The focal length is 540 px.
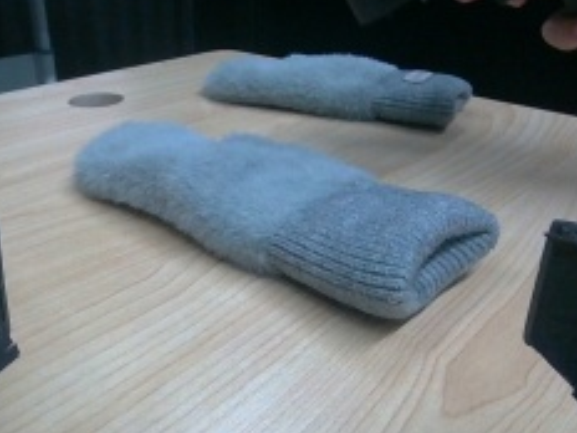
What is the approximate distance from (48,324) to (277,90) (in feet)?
0.994

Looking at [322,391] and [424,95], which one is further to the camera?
[424,95]

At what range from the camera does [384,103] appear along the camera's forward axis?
1.412ft

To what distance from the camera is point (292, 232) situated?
0.226m

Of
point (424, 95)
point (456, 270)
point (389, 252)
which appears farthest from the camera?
point (424, 95)

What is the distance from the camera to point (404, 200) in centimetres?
22.8

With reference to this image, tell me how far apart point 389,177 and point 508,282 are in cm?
11.7

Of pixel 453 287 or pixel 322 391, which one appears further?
pixel 453 287

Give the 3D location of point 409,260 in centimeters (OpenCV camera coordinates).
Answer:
(4.2, 1.6, 20.0)

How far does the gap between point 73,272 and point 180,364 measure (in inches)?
3.13

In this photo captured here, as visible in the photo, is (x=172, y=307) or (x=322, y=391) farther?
(x=172, y=307)

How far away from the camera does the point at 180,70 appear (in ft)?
1.929

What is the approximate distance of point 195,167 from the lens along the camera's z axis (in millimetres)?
265

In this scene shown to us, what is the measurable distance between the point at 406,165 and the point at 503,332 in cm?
16.7

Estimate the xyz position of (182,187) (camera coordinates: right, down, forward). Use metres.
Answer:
(-0.051, -0.014, 0.253)

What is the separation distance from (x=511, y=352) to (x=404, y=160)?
7.43 inches

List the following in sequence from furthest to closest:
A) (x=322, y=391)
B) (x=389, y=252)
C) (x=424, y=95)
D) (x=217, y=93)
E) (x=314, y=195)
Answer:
(x=217, y=93)
(x=424, y=95)
(x=314, y=195)
(x=389, y=252)
(x=322, y=391)

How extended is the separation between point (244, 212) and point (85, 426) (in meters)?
0.113

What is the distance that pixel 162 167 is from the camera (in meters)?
0.267

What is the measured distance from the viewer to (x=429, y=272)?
0.217m

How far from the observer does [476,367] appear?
0.198 m

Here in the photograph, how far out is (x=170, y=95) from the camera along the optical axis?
0.497 m

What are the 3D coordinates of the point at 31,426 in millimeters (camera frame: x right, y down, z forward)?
(-79, 65, 157)
